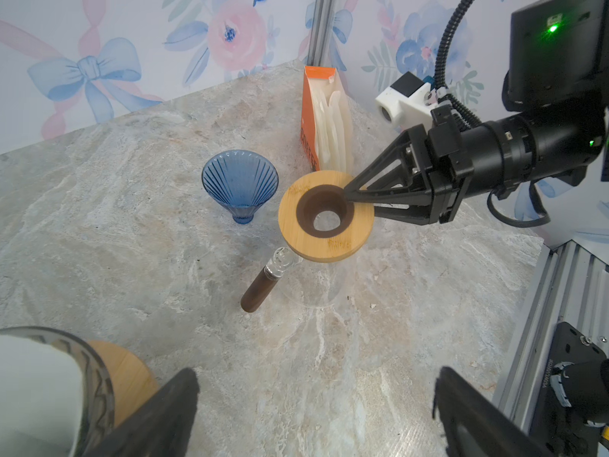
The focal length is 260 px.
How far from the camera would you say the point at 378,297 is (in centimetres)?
36.4

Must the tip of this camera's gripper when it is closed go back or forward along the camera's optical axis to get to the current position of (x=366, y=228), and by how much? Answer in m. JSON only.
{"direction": "forward", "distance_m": 0.165}

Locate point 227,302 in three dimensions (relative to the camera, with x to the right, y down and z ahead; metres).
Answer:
(-0.098, 0.089, 0.330)

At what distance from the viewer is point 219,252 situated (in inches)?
14.39

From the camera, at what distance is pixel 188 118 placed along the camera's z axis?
502mm

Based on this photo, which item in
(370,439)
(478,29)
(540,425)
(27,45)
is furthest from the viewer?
(478,29)

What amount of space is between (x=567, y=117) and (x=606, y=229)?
457 millimetres

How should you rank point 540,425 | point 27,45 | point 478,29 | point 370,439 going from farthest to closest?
point 478,29, point 27,45, point 540,425, point 370,439

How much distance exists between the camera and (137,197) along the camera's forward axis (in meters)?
0.393

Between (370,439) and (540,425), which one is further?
(540,425)

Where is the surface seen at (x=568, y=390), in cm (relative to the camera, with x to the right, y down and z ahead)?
(34.7, 19.9, 31.3)

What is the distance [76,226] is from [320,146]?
0.357m

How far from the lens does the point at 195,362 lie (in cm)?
29.0

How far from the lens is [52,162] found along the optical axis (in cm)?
40.2

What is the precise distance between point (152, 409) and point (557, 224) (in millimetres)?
716

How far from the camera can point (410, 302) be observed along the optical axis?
0.368 metres

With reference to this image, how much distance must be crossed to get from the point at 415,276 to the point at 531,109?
0.830ft

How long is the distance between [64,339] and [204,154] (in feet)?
1.211

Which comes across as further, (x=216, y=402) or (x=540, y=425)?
(x=540, y=425)

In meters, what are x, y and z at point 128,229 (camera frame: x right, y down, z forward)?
(-0.240, 0.001, 0.363)

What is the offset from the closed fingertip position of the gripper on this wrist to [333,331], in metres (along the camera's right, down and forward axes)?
(0.035, 0.072, 0.236)

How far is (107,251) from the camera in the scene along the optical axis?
0.343 m

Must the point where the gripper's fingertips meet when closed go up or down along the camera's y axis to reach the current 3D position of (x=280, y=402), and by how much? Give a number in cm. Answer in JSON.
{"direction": "down", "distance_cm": 12.7}

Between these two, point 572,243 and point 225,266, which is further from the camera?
point 572,243

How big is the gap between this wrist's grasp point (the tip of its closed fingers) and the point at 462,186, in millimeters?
186

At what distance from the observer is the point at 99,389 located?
133 millimetres

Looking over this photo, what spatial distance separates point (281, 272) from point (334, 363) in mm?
137
